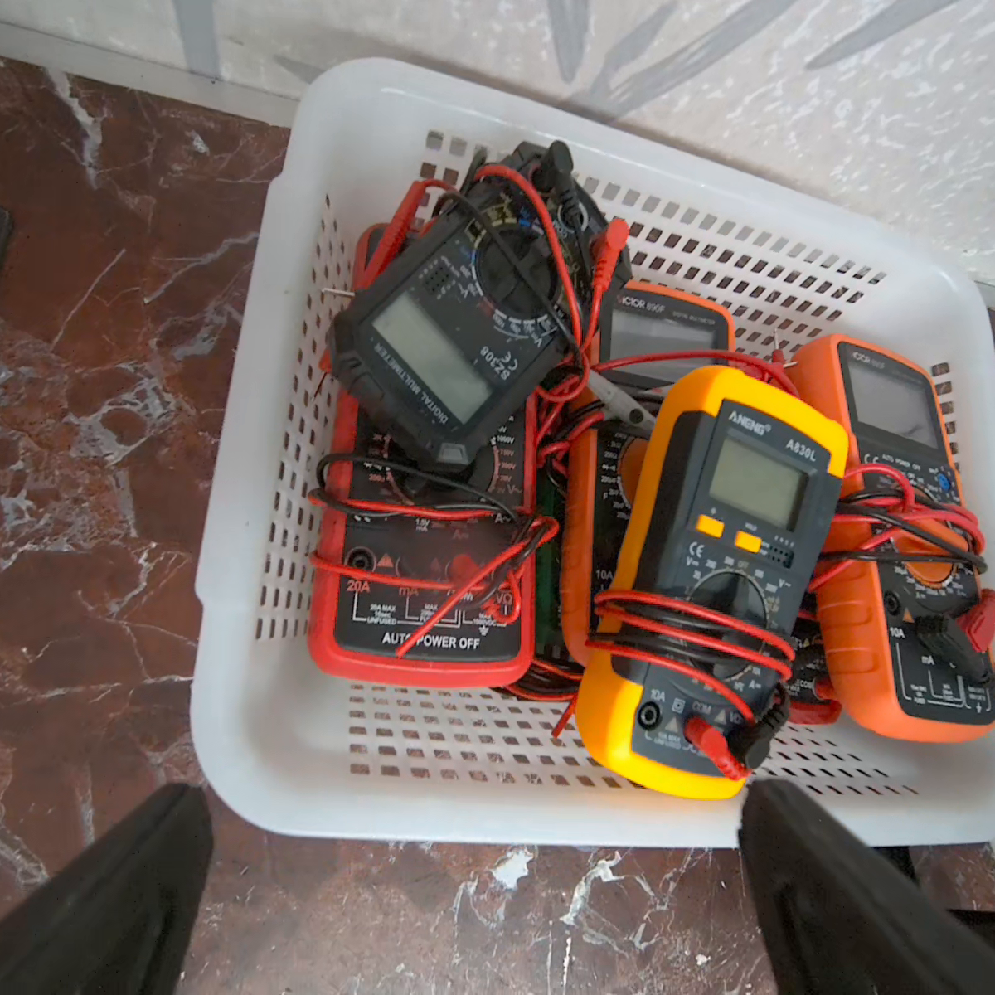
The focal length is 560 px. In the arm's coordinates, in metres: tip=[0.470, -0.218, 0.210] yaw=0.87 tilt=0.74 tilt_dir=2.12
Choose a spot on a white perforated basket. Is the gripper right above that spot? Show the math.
White perforated basket: at (325, 754)
Where the gripper would land: (375, 704)
Error right in the picture: about -0.021 m
Error up in the picture: about -0.011 m
Picture right, in the arm's axes = (cos(yaw), sin(yaw)) = (cos(0.87), sin(0.87)) = (0.645, 0.764)
Picture up, in the arm's axes = (-sin(yaw), cos(yaw)) = (-0.764, 0.645)
Move = error right * picture right + error up * picture up = -0.021 * (0.645, 0.764) + (-0.011) * (-0.764, 0.645) = (-0.005, -0.023) m
New position = tip + move = (0.470, -0.218) + (-0.005, -0.023) = (0.465, -0.241) m
Length of the move = sqrt((-0.005)^2 + (-0.023)^2) = 0.024 m
Lined up (within 0.02 m)? 0.024 >= 0.02, so no
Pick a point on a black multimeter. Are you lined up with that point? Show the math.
Black multimeter: at (447, 340)
Where the gripper would land: (375, 704)
Error right in the picture: about 0.012 m
Error up in the picture: about 0.122 m
Picture right, in the arm's axes = (cos(yaw), sin(yaw)) = (cos(0.87), sin(0.87)) = (0.645, 0.764)
Picture up, in the arm's axes = (-sin(yaw), cos(yaw)) = (-0.764, 0.645)
Move = error right * picture right + error up * picture up = 0.012 * (0.645, 0.764) + 0.122 * (-0.764, 0.645) = (-0.085, 0.088) m
New position = tip + move = (0.470, -0.218) + (-0.085, 0.088) = (0.385, -0.130) m
Length of the move = sqrt((-0.085)^2 + 0.088^2) = 0.122 m
Lined up (within 0.02 m)? 0.122 >= 0.02, so no
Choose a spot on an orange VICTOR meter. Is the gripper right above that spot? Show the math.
Orange VICTOR meter: at (905, 609)
Where the gripper would land: (375, 704)
Error right in the picture: about 0.211 m
Error up in the picture: about 0.035 m
Picture right, in the arm's axes = (cos(yaw), sin(yaw)) = (cos(0.87), sin(0.87)) = (0.645, 0.764)
Picture up, in the arm's axes = (-sin(yaw), cos(yaw)) = (-0.764, 0.645)
Move = error right * picture right + error up * picture up = 0.211 * (0.645, 0.764) + 0.035 * (-0.764, 0.645) = (0.109, 0.184) m
New position = tip + move = (0.470, -0.218) + (0.109, 0.184) = (0.579, -0.034) m
Length of the move = sqrt(0.109^2 + 0.184^2) = 0.214 m
Lined up (within 0.02 m)? 0.214 >= 0.02, so no
